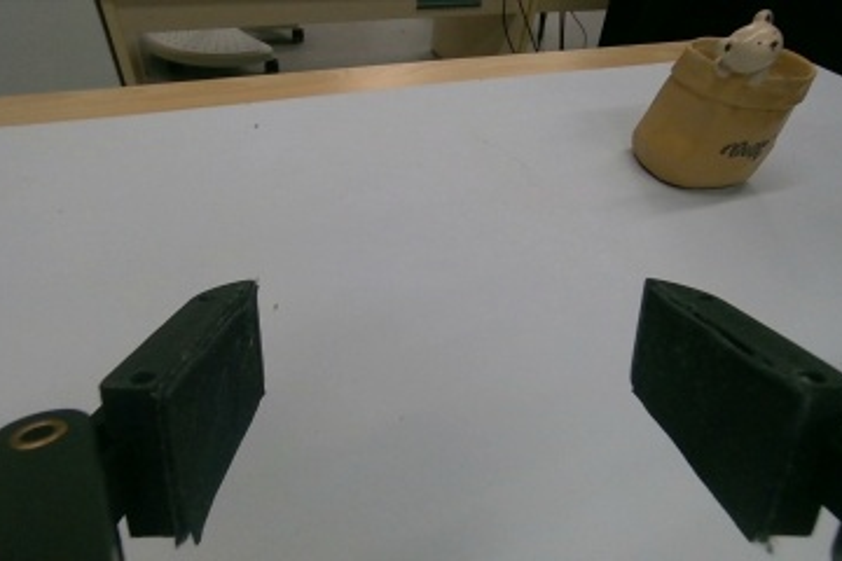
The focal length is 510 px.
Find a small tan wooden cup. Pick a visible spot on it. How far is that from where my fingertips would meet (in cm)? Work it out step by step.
Where the fingertips would meet: pixel (439, 314), depth ≈ 11.4 cm
Small tan wooden cup: pixel (709, 125), depth ≈ 31.0 cm
Ahead = object depth − fingertip depth = 31.0 − 11.4 = 19.6 cm
Right of the fingertips ≈ 18.4 cm
Down from the fingertips ≈ -10.3 cm
Distance = √(ahead² + right² + down²) = √(19.6² + 18.4² + (-10.3)²) = 28.8 cm
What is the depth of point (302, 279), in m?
0.253
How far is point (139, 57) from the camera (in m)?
1.381
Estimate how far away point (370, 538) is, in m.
0.169
